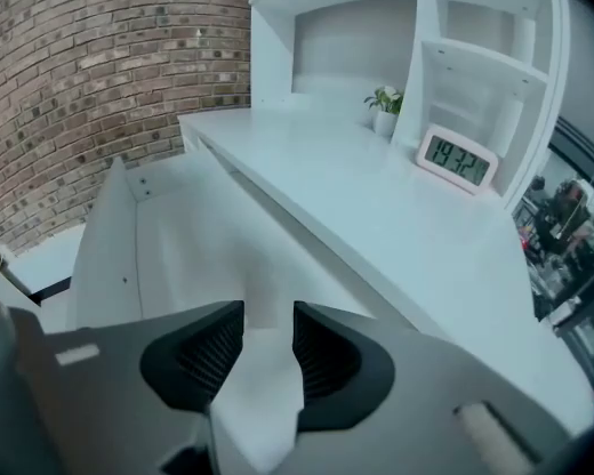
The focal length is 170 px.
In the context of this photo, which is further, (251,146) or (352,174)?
(251,146)

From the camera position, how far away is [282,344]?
0.183 meters

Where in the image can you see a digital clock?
(457, 161)

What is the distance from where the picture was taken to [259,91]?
2.192ft

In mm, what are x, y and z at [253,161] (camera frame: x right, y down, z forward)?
(-53, -95, 196)

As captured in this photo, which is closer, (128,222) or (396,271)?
(396,271)

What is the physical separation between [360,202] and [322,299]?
0.138 m

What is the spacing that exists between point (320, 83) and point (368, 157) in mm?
744

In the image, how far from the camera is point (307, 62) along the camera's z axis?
0.638 metres

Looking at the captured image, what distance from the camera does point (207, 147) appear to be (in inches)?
14.47

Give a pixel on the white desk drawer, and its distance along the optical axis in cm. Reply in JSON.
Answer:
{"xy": [169, 241], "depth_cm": 25.2}

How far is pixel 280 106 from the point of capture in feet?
2.562

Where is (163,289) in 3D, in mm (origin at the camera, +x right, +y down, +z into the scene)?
(-182, 77, 195)

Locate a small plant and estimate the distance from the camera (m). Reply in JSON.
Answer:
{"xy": [386, 105], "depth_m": 0.400}

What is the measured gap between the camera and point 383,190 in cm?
18.5

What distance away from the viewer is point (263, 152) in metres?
0.225

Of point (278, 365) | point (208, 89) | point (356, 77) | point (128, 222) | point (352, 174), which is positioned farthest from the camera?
point (208, 89)

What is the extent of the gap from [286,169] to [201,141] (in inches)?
13.09

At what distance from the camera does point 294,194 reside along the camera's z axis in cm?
15.3

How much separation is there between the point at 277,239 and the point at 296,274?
74mm
